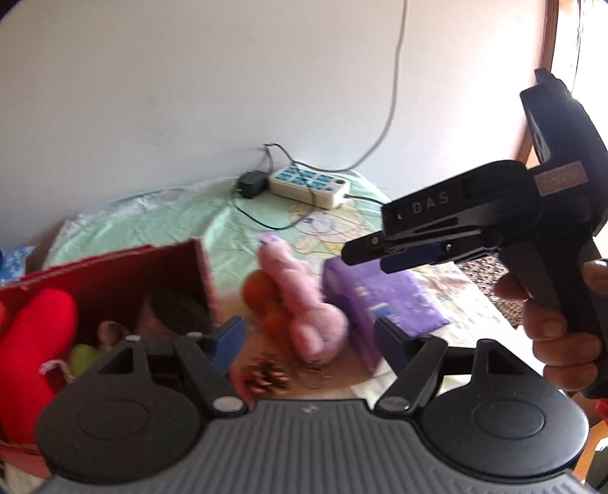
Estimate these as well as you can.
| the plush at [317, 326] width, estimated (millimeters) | 78 |
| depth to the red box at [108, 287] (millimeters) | 234 |
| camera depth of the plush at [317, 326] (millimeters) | 266 |
